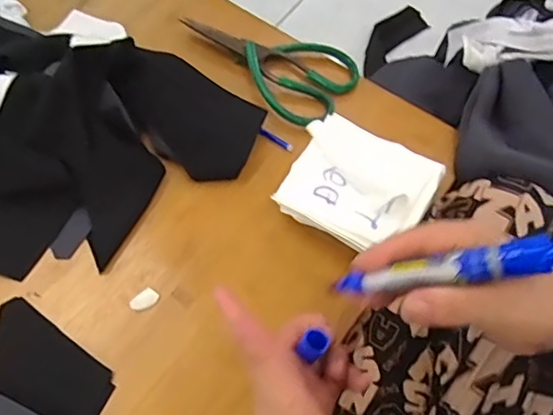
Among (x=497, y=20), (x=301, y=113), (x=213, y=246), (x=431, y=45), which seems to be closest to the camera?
(x=213, y=246)

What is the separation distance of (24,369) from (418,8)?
805mm

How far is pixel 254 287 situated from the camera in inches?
17.33

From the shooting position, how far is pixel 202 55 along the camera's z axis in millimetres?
560

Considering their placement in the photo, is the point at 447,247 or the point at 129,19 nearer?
the point at 447,247

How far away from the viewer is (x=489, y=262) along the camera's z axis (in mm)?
292

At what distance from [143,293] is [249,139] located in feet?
0.552

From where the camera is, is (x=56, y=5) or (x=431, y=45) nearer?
(x=56, y=5)

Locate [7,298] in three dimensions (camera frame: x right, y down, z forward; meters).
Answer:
(-0.215, 0.073, 0.431)

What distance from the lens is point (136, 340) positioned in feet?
1.370

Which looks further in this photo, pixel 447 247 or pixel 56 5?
pixel 56 5

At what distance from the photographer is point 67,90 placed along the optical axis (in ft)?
1.520

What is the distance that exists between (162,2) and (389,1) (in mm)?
458

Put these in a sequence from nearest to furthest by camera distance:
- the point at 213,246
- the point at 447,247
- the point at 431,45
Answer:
the point at 447,247, the point at 213,246, the point at 431,45

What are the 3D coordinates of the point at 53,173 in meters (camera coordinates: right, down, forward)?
(-0.192, -0.030, 0.464)

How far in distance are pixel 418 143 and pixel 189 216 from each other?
0.227 m

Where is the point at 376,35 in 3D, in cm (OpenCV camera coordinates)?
(16.0, -27.5, 86.1)

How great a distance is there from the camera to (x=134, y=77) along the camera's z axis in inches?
19.10

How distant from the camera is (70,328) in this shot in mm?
423

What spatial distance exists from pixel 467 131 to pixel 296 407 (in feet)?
1.140

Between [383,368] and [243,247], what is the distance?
0.488 feet

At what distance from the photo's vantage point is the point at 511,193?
0.446 m

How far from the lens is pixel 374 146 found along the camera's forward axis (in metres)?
0.458
